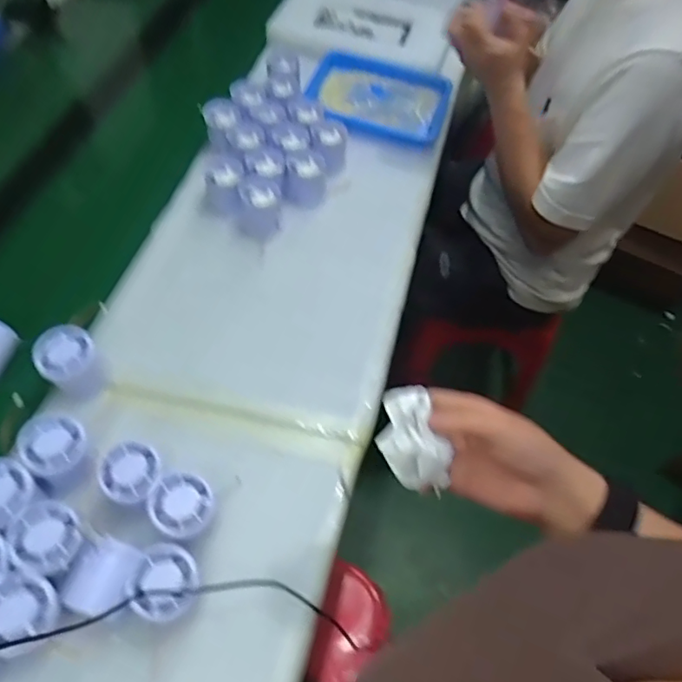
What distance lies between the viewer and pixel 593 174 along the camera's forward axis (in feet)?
2.21

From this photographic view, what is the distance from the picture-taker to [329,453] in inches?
23.02

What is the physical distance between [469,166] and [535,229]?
17.73 inches

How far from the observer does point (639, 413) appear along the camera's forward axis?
151.5cm

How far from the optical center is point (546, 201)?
2.354ft

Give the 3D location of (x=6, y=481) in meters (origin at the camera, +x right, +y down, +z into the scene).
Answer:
(-0.291, 0.123, 0.483)

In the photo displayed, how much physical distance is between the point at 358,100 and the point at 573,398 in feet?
3.50

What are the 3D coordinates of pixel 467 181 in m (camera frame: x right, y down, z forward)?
(0.259, -0.327, 1.139)

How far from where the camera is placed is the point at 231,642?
489 millimetres

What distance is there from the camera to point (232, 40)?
4.525 feet

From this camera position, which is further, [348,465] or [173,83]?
[173,83]

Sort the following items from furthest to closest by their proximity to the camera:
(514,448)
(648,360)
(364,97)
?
(648,360), (364,97), (514,448)

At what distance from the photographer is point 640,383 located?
150.8 centimetres

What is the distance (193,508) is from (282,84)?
0.64 meters

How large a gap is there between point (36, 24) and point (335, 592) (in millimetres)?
1039

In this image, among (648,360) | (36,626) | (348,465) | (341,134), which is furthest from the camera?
(648,360)

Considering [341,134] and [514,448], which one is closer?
[514,448]

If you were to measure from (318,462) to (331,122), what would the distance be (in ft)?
1.64

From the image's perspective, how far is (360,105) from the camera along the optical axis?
0.90 metres

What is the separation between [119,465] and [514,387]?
1264 millimetres

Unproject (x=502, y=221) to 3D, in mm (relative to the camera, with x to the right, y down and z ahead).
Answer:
(271, -200, 928)

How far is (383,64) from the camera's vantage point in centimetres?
94.0

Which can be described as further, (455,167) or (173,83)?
(173,83)
